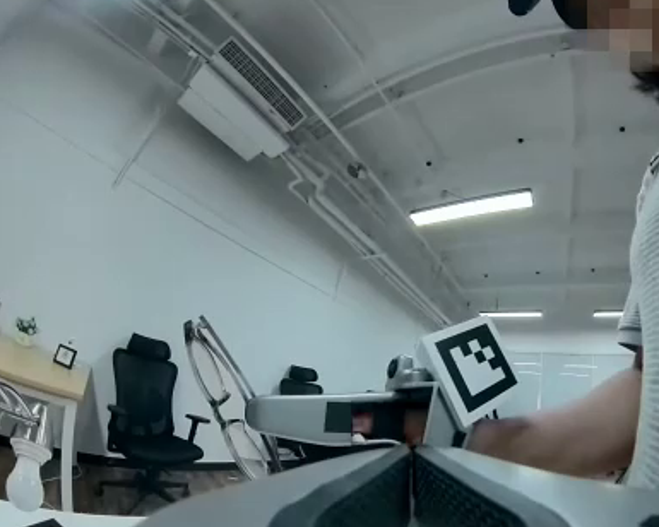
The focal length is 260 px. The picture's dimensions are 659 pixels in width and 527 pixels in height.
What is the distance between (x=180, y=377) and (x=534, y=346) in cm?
593.9

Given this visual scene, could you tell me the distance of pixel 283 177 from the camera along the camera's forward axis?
123.39 inches

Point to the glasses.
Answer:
(211, 368)

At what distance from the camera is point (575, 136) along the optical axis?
5.752 ft

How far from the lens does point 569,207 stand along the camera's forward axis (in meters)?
2.416

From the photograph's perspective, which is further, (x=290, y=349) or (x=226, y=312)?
(x=290, y=349)

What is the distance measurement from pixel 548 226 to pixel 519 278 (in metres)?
1.704

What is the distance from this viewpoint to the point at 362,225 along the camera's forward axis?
11.431 ft

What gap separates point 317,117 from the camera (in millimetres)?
2575

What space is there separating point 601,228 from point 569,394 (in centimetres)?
321.1

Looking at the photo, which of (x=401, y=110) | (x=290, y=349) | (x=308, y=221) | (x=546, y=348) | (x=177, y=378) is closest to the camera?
(x=177, y=378)

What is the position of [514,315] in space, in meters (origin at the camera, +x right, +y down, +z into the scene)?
(3.306, 0.856, 3.801)

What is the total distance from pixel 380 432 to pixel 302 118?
2.444 metres

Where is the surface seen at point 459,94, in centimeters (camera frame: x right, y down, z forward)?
(107.4, -161.7, 204.5)

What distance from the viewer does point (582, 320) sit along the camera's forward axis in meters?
3.548

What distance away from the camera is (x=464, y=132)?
7.733 feet

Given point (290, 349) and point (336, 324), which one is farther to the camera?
point (336, 324)

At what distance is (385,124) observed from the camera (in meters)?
2.621
